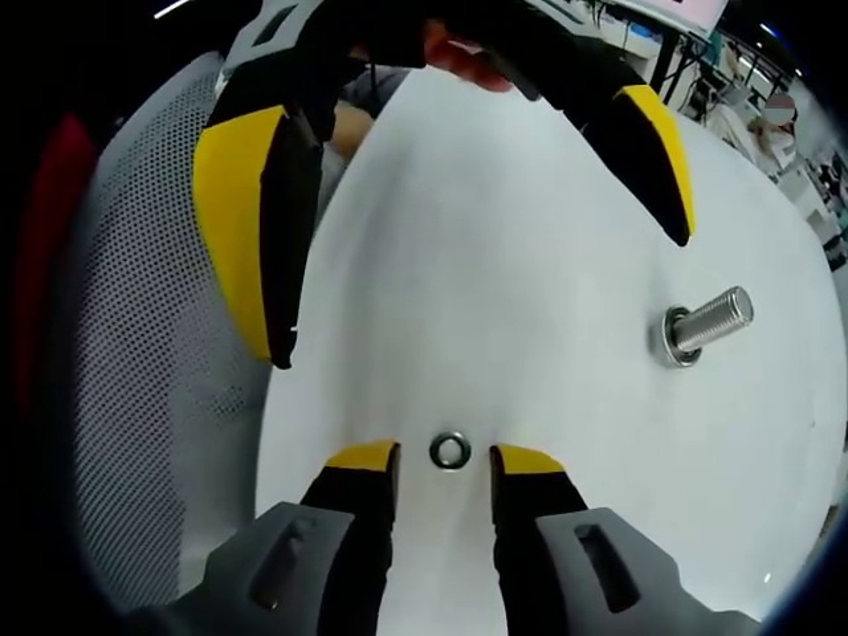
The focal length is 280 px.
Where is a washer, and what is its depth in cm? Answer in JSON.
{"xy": [451, 449], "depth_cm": 12.6}
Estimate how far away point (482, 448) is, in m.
0.125
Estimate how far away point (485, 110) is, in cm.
20.9
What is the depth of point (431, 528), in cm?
11.4
